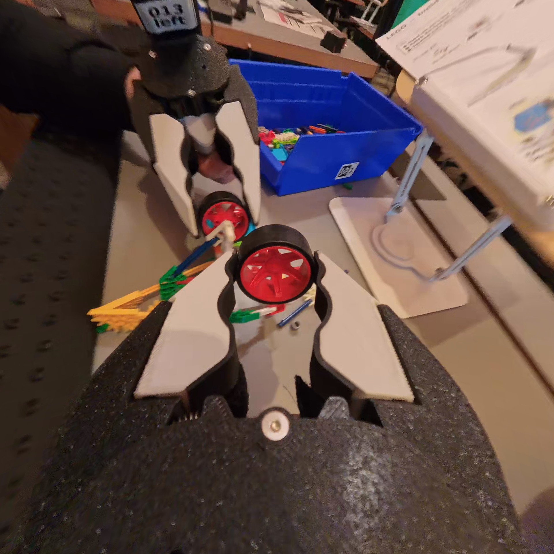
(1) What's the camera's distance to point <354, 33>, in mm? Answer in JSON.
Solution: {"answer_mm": 2370}
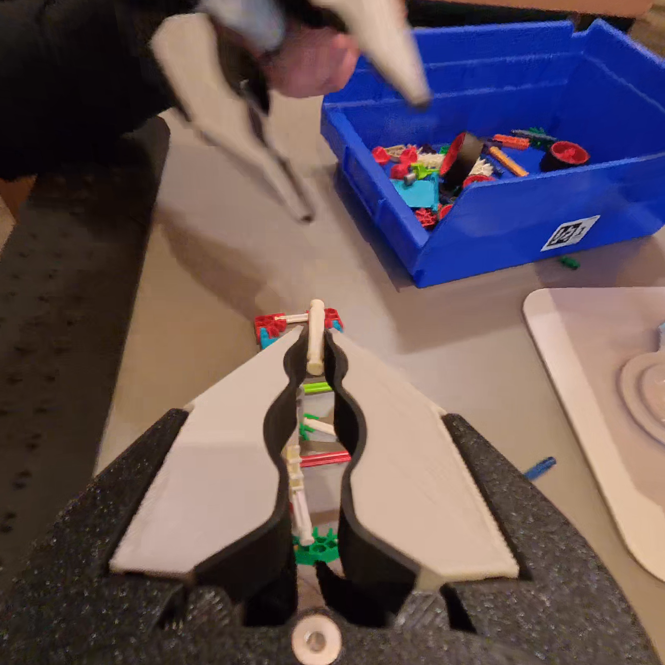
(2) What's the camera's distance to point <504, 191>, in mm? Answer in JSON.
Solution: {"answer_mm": 279}
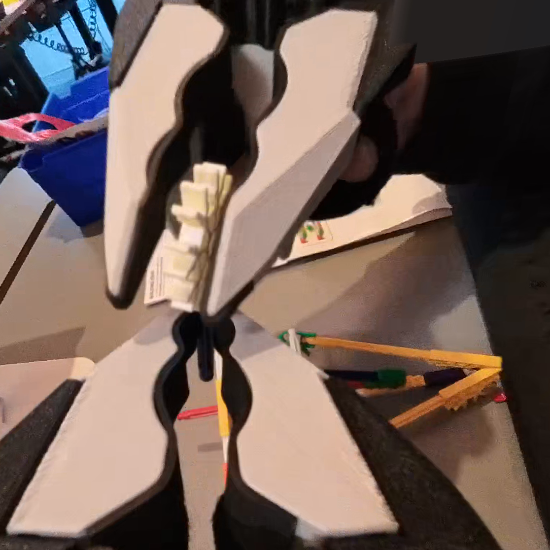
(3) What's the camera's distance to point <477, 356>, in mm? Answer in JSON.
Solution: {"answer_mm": 257}
